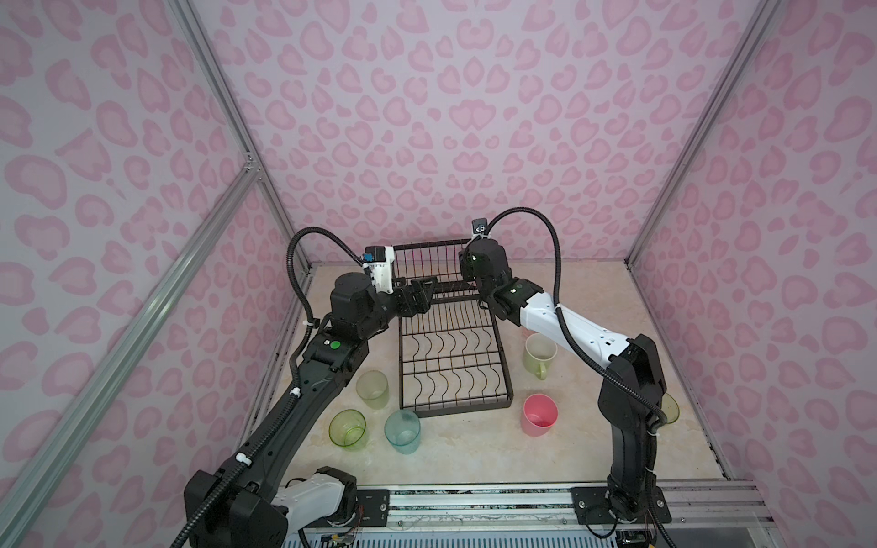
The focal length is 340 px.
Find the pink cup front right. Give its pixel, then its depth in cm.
(540, 413), 85.9 cm
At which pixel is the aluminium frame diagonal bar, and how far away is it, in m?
(248, 177), 0.886 m
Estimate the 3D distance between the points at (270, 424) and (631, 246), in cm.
121.7
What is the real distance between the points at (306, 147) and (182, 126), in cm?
27.8
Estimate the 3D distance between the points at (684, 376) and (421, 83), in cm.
107.8
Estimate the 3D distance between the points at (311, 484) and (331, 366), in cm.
24.0
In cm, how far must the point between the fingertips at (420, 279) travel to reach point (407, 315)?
11.1
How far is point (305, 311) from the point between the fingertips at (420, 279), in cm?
24.6
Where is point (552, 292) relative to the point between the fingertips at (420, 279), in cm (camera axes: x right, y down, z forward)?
25.1, 2.8, -12.2
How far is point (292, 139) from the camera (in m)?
0.922
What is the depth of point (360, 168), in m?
0.990
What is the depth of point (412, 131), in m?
0.918
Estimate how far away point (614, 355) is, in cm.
50.6
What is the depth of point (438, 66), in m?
0.807
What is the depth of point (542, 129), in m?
0.913
